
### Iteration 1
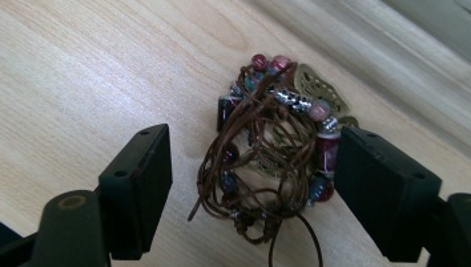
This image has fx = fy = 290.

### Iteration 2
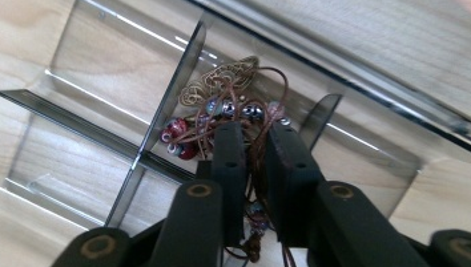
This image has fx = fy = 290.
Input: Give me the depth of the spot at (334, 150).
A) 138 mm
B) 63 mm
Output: A)
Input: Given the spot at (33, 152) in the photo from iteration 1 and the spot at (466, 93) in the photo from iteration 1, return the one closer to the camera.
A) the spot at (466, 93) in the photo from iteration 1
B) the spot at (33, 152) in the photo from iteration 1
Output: A)
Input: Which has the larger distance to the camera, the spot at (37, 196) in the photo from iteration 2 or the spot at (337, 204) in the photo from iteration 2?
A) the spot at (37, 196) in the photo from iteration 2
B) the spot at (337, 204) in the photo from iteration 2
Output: A)
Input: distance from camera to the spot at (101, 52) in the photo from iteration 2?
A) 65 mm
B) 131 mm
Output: B)
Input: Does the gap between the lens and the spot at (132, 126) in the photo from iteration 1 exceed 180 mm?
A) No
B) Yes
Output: A)
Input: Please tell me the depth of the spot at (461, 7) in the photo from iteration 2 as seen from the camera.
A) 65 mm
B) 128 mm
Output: B)
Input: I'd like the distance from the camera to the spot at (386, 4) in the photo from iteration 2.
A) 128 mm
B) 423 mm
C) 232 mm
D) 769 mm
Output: A)
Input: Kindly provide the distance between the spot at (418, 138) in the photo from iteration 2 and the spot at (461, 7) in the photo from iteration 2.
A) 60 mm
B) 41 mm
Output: A)
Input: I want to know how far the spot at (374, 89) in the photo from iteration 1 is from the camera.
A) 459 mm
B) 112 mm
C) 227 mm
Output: B)
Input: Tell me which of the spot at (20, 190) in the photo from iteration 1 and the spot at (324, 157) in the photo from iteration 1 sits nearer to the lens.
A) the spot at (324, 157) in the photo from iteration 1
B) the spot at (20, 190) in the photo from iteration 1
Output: A)
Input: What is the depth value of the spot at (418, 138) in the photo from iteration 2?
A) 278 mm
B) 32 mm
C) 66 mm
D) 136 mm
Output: D)
